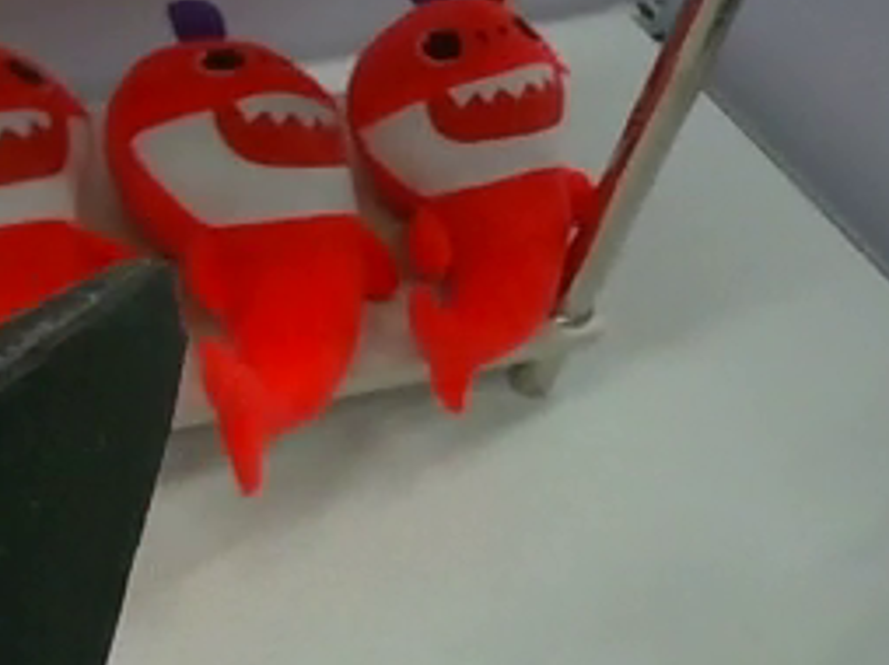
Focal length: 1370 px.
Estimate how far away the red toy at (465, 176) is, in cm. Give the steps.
True size ≈ 8.8 cm
Opposite edges: (391, 199), (559, 148)
Apparent size = √((559 − 391)² + (199 − 148)²) = 176 px
Depth = focal length × true size / apparent size = 1370 × 8.8 / 176 = 68.5 cm
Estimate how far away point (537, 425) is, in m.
0.748
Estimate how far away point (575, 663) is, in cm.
64.7
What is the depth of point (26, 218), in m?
0.560
